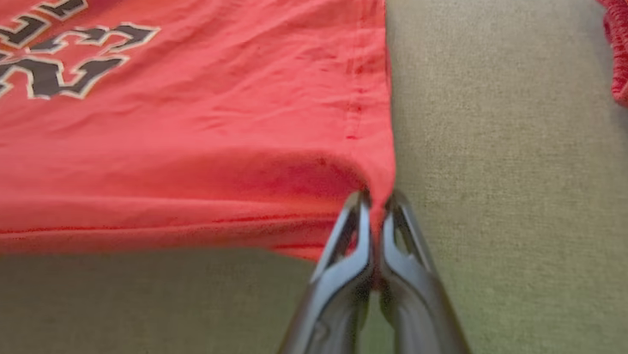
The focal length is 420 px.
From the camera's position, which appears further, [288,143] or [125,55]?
[125,55]

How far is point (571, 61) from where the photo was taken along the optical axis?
8.05 inches

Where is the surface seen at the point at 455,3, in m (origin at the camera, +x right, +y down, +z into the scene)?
(0.090, -0.111, 0.257)

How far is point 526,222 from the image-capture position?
157mm

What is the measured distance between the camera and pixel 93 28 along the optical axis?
0.269 m

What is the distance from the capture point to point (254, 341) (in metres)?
0.153

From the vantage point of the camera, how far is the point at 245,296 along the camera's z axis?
16.3 cm

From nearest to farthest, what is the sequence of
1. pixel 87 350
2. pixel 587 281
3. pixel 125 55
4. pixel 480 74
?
pixel 587 281
pixel 87 350
pixel 480 74
pixel 125 55

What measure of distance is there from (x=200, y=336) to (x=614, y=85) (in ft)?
0.671

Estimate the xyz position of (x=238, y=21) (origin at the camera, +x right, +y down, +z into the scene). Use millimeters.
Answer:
(-44, -91, 252)

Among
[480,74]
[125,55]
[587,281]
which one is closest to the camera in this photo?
[587,281]

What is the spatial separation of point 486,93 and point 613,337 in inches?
4.73

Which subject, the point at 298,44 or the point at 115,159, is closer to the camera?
the point at 115,159

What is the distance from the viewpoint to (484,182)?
0.170 m

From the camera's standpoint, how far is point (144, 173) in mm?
162

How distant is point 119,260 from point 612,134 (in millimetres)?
217

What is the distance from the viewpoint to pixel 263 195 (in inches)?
5.89

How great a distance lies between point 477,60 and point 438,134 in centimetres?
5.9

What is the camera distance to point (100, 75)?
8.97 inches

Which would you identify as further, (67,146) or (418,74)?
(418,74)

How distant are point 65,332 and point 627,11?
27.2 cm

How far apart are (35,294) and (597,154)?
0.239 m

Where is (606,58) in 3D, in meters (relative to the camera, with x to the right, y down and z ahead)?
(0.153, -0.062, 0.201)
